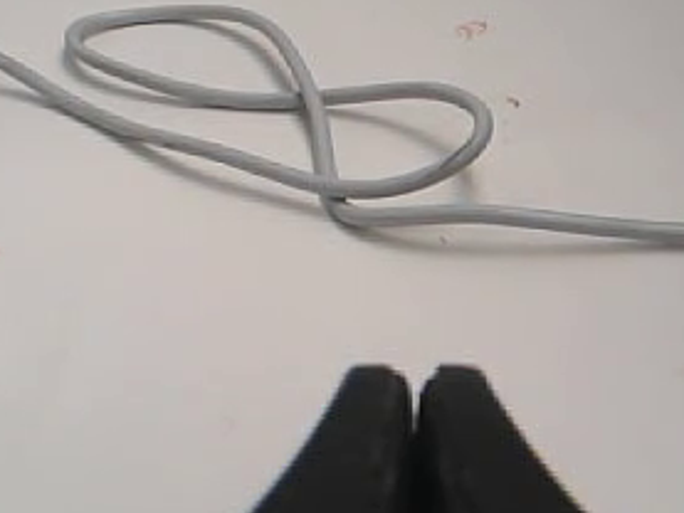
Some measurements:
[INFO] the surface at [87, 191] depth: 47.2 centimetres.
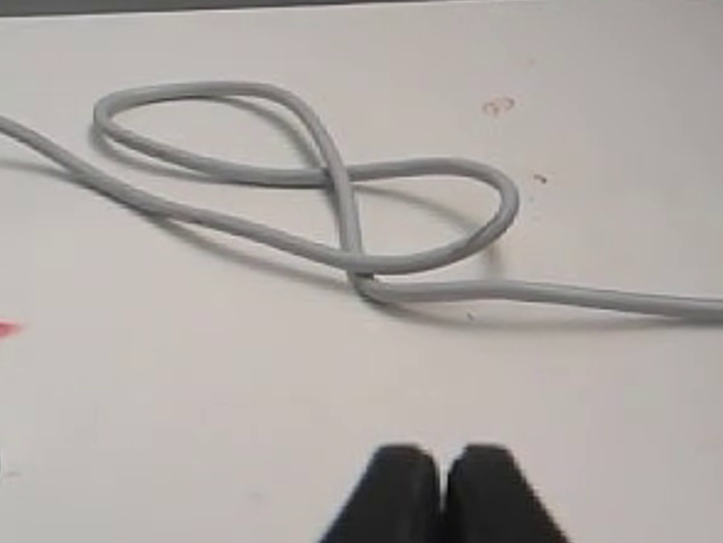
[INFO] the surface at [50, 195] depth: 52.1 centimetres.
